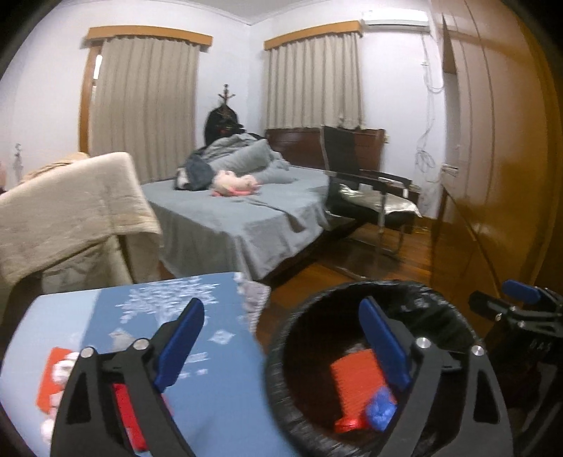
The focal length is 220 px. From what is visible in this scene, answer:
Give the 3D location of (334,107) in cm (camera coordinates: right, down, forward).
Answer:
(64.4, -160.9, 222.0)

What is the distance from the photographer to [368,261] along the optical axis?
1.453m

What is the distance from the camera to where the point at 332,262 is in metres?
1.443

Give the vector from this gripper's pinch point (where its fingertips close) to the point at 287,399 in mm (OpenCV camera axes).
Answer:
(6, 141, 59)

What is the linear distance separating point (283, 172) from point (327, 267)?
848 millimetres

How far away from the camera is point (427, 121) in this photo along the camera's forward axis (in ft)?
5.585

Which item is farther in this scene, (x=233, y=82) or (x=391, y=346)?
(x=233, y=82)

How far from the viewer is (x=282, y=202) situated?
45.05 inches

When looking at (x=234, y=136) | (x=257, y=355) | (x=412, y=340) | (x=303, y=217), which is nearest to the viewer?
(x=412, y=340)

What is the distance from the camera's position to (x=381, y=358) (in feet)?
0.246

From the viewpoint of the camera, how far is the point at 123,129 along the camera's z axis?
173.0 cm

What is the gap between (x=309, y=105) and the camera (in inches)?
94.71

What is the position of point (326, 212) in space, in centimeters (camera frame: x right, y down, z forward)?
(28.7, -17.3, 136.9)

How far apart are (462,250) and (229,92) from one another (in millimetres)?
3457

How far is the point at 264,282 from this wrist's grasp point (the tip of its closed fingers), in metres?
0.961

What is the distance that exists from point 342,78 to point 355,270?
2.281m

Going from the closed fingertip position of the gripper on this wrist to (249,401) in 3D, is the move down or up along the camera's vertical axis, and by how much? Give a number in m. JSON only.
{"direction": "down", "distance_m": 0.158}

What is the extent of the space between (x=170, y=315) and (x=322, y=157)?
2.609 metres

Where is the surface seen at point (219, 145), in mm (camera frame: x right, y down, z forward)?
(-537, -816, 1681)

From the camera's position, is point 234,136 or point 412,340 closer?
point 412,340

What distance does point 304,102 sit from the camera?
2.426 metres

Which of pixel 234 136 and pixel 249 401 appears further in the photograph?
pixel 234 136

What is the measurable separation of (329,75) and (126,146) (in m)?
2.584

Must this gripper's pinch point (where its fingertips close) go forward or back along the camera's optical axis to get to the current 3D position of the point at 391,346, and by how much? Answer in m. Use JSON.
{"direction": "back", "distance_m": 0.060}

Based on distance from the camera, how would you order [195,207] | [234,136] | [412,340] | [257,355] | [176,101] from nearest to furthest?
[412,340]
[257,355]
[195,207]
[234,136]
[176,101]

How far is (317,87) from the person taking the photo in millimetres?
2230

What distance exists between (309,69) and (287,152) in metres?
1.267
